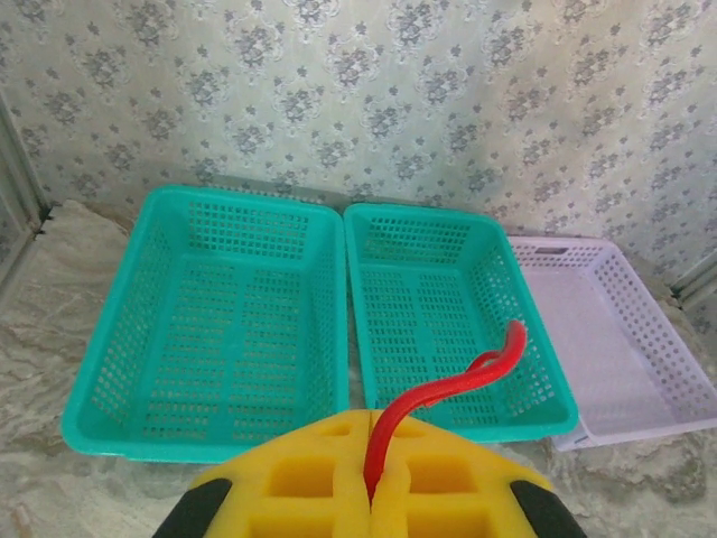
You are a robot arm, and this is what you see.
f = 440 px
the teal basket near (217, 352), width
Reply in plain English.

Probably around 261mm.

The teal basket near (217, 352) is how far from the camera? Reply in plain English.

569mm from the camera.

